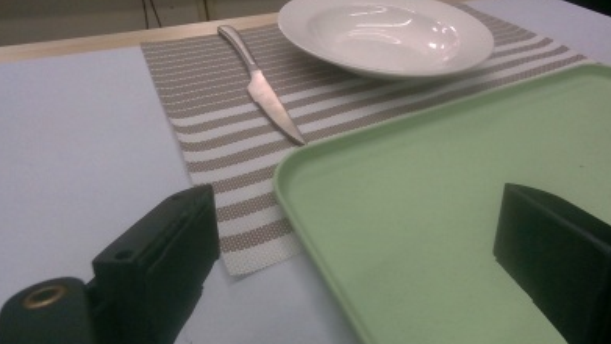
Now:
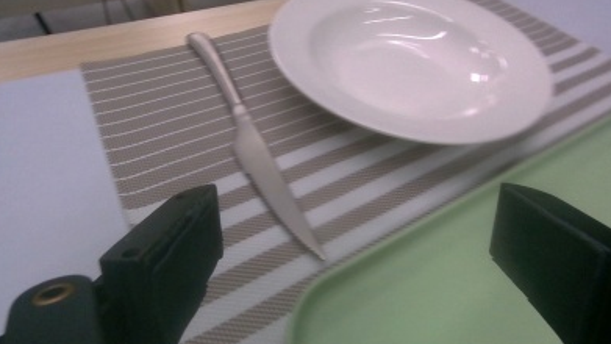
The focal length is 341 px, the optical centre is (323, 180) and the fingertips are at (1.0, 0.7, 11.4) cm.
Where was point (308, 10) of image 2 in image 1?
[308, 4]
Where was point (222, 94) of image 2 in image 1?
[242, 61]
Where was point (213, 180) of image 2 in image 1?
[231, 107]
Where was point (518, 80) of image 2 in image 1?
[465, 43]
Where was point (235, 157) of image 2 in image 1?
[248, 94]
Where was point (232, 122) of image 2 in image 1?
[247, 75]
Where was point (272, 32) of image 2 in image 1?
[280, 15]
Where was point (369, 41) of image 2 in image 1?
[354, 29]
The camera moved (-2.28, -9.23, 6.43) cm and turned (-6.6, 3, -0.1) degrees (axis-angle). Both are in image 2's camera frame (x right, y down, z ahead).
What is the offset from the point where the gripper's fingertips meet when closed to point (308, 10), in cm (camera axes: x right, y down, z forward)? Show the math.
In image 1: (308, 4)
Lens distortion: small
Without the rotation = (308, 4) rotated by (6.6, -3, 0.1) degrees = (289, -50)
Parallax in y = -50 - 10 = -60 px
Pixels from centre = -50 - 180 = -230 px
Depth = (focal length × move down - pixels from centre × move ahead) / parallax = (341 × (-9.23) - (-230) × 6.43) / (-60) = (-3147.43 - (-1478.9)) / (-60) = -1668.53 / (-60) = 27.8 cm
Right of the camera = (x - centre x) × depth / focal length = (308 - 323) × 27.8 / 341 = -1.2 cm
Down from the camera = (y - centre y) × depth / focal length = (10 - 180) × 27.8 / 341 = -13.9 cm
Offset = (right, down, depth) - fingertips = (-1.2, -13.9, 27.8) - (1.0, 0.7, 11.4) = (-2.2, -14.6, 16.4) cm
Between the fingers? no
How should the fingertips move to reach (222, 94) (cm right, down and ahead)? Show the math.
In image 1: (242, 61)
Lens distortion: small
Without the rotation = (242, 61) rotated by (6.6, -3, 0.1) degrees = (219, 13)
Parallax in y = 13 - 94 = -81 px
Pixels from centre = 13 - 180 = -167 px
Depth = (focal length × move down - pixels from centre × move ahead) / parallax = (341 × (-9.23) - (-167) × 6.43) / (-81) = (-3147.43 - (-1073.81)) / (-81) = -2073.62 / (-81) = 25.6 cm
Right of the camera = (x - centre x) × depth / focal length = (222 - 323) × 25.6 / 341 = -7.6 cm
Down from the camera = (y - centre y) × depth / focal length = (94 - 180) × 25.6 / 341 = -6.5 cm
Offset = (right, down, depth) - fingertips = (-7.6, -6.5, 25.6) - (1.0, 0.7, 11.4) = (-8.6, -7.2, 14.2) cm
Between the fingers? no
